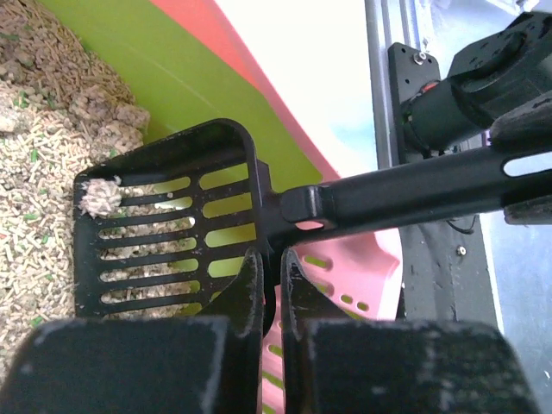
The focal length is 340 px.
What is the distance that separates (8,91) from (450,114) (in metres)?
0.326

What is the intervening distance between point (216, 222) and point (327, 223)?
0.059m

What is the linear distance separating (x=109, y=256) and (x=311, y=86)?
9.26 inches

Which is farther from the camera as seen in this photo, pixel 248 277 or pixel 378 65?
pixel 378 65

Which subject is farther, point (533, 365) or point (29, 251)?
point (533, 365)

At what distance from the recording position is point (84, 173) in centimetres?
18.3

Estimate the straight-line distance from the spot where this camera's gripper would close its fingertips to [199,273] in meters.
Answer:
0.039

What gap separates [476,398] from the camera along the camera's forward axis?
29 millimetres

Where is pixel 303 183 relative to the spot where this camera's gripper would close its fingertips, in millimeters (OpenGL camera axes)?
(16, 33, -55)

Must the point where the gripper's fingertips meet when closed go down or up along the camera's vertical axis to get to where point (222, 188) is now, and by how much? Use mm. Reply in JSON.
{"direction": "up", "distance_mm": 27}

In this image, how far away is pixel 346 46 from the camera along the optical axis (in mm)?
356

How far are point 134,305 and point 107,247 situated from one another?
34 mm

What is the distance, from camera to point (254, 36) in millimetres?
144

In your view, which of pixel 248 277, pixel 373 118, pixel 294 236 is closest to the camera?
pixel 248 277

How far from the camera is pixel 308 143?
16.8 centimetres

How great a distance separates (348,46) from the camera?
0.357m

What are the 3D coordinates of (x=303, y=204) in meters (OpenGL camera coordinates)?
(0.008, 0.002, -0.115)

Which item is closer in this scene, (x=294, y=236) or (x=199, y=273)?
(x=294, y=236)

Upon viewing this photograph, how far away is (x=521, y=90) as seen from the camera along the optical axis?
24.2cm

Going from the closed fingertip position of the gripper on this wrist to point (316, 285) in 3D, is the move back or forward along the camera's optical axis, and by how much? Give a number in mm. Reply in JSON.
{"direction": "forward", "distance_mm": 27}

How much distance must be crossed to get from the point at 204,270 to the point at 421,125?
267 mm

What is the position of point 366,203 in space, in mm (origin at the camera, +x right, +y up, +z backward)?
(30, 2, -115)

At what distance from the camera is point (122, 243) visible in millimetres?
178

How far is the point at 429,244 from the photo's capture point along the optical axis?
326mm

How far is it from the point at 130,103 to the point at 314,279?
178 millimetres

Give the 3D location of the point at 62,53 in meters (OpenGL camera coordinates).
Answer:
(-0.136, 0.098, -0.209)

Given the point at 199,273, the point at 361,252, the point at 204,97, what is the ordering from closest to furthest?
the point at 199,273, the point at 361,252, the point at 204,97
